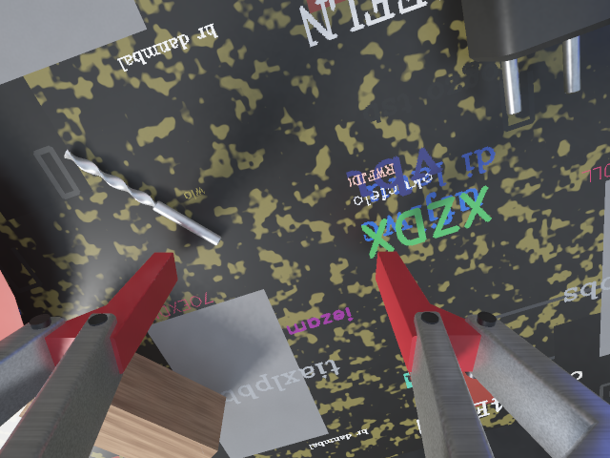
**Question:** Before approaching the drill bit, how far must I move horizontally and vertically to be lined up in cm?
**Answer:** Left 4.7 centimeters and up 2.5 centimeters.

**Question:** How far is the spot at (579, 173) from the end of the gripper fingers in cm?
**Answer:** Around 12.5 centimeters.

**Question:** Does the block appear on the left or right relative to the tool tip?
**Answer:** Left.

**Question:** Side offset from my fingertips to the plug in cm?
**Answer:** Right 7.1 centimeters.

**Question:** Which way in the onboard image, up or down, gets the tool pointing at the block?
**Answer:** Down.

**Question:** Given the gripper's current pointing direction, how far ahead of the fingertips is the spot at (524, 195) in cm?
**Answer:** Around 1.6 centimeters.

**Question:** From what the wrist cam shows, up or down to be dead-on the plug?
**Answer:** Up.

